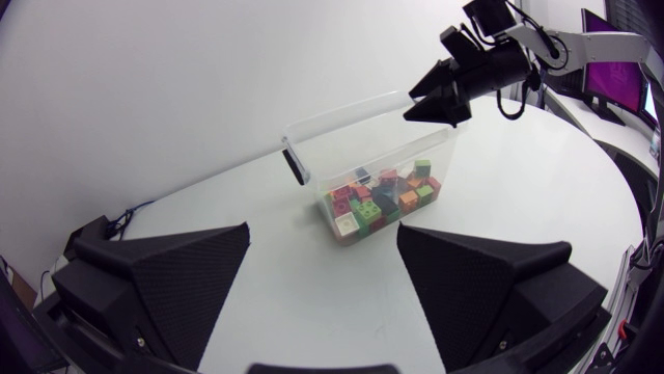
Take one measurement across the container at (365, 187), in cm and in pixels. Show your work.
Real span ~ 23.0 cm
Edges: (355, 103), (400, 217)
Span in the image = sqrt((400 - 355)**2 + (217 - 103)**2) = 123 px
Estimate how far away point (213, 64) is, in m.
0.517
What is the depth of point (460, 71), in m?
0.269
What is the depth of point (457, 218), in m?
0.387
